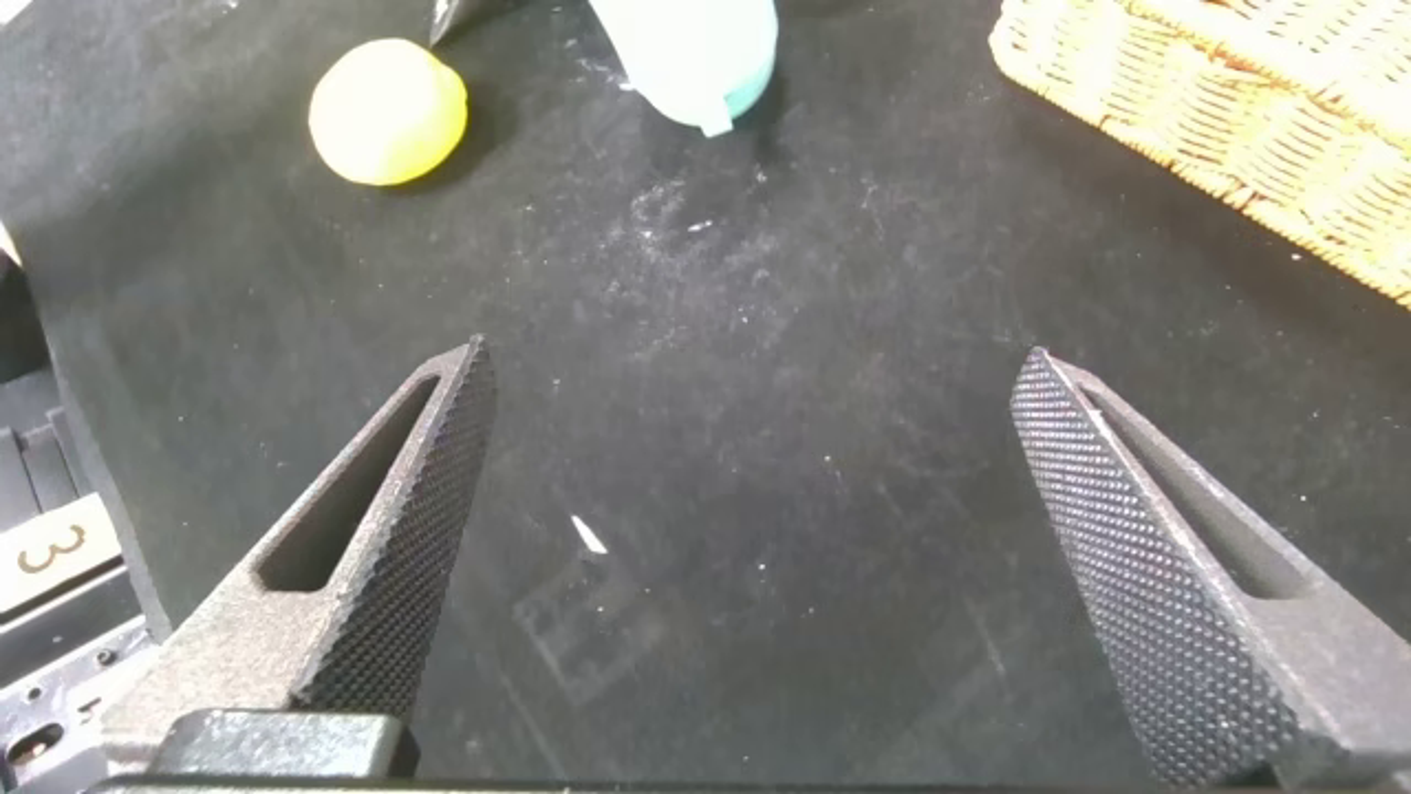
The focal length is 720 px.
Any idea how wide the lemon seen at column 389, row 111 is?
78 millimetres
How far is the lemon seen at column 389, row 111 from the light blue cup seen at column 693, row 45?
167 millimetres
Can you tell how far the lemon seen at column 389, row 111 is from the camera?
362 millimetres
